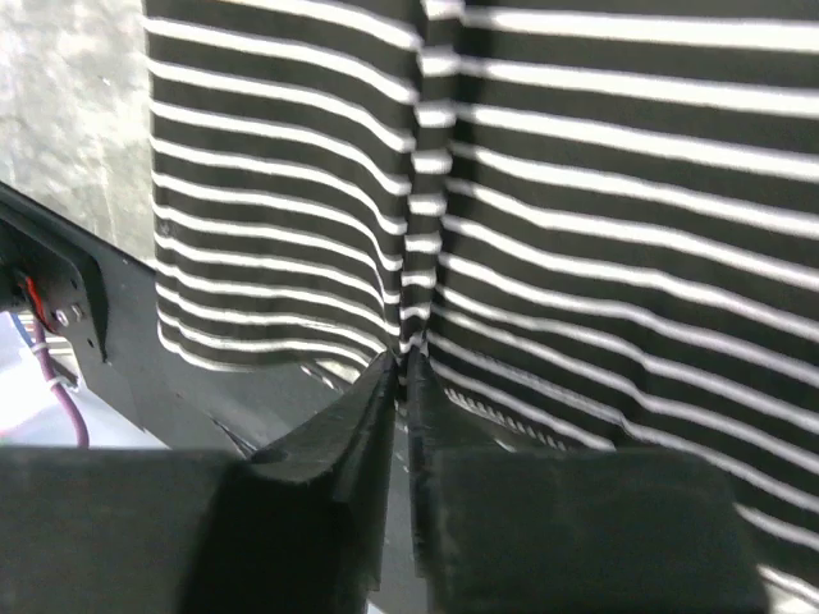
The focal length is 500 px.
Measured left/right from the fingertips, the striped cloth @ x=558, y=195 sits 3.5 cm right.
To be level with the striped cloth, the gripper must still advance 0.6 cm.
